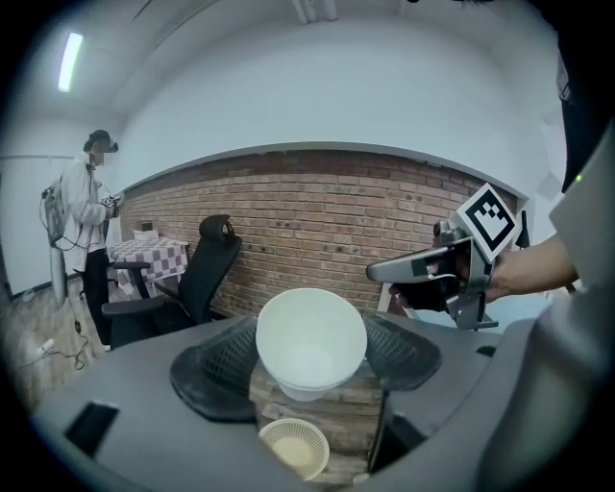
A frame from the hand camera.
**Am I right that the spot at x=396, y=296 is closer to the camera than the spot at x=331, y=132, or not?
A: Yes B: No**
A: Yes

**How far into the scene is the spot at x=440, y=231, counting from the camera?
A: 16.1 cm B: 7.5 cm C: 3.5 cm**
A: 16.1 cm

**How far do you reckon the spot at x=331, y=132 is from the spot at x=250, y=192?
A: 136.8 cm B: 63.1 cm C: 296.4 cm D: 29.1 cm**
B: 63.1 cm

